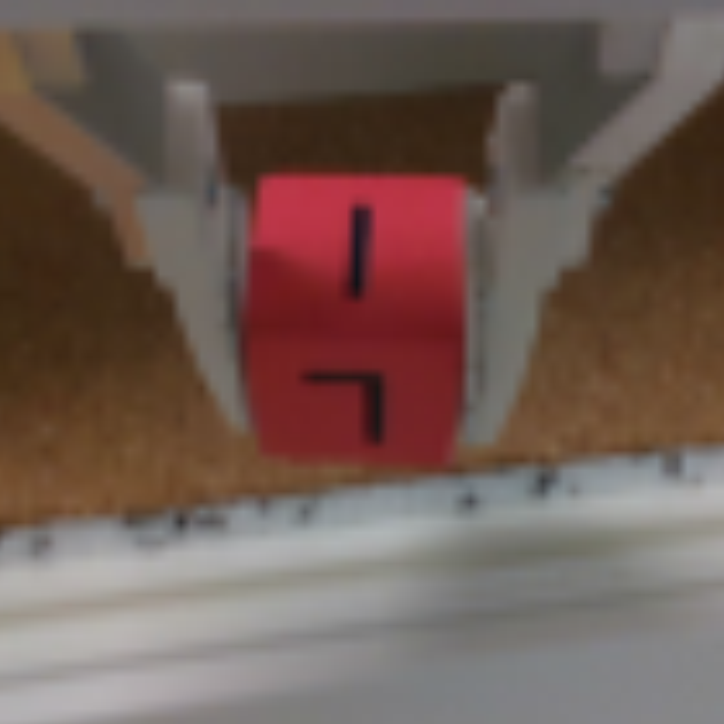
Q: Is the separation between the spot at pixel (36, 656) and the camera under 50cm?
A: yes
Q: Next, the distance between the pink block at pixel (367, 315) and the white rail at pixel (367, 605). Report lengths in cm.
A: about 8.2cm
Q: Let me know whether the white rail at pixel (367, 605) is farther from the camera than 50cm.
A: no
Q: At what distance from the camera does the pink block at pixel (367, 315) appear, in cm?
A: about 17.8cm
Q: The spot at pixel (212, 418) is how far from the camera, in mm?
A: about 272mm
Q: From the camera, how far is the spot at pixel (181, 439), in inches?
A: about 10.4in
